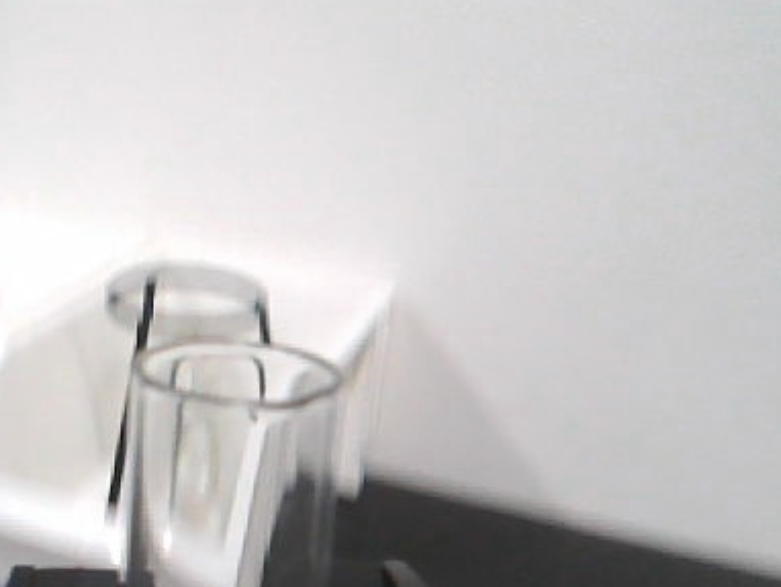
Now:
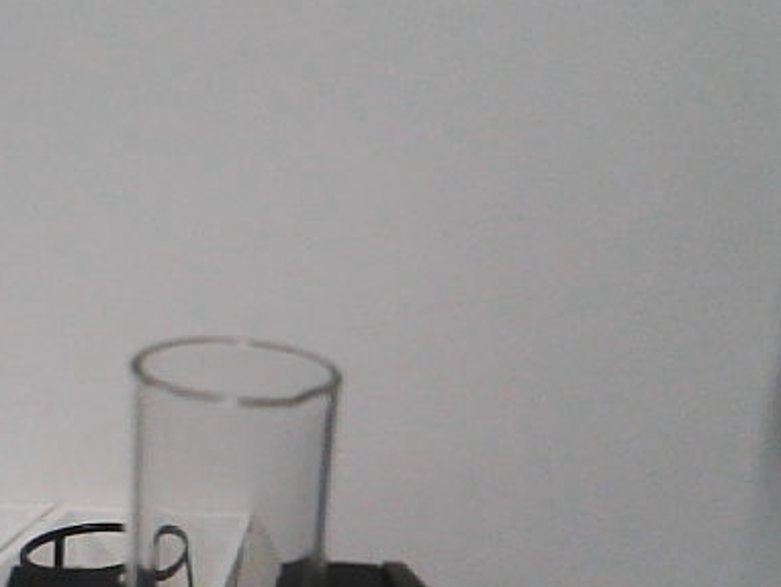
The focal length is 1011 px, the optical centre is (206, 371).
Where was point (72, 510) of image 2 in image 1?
[171, 246]
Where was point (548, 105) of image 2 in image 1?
out of view
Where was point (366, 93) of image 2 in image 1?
out of view
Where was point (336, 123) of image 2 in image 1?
out of view
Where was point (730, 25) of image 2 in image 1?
out of view
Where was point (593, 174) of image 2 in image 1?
out of view
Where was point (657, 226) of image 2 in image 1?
out of view
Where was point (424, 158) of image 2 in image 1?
out of view
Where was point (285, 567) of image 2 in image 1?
on the gripper
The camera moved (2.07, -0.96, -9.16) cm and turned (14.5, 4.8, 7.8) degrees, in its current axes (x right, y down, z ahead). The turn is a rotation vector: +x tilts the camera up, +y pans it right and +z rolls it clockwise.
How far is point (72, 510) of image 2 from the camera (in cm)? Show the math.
Match in image 1: (171, 246)
Lens distortion: small
Without the rotation = (171, 246) rotated by (-14.5, -4.8, -7.8) degrees = (86, 514)
Parallax in x = 86 - 72 = 14 px
Pixels from centre = 86 - 206 = -120 px
Depth = (focal length * move right - pixels from centre * move ahead) / parallax = (1011 * 2.07 - (-120) * (-9.16)) / 14 = (2092.77 - 1099.2) / 14 = 993.57 / 14 = 71.0 cm
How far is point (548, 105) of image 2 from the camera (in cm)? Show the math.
Match in image 1: out of view, so can't triangulate
Depth ≈ 59.7 cm
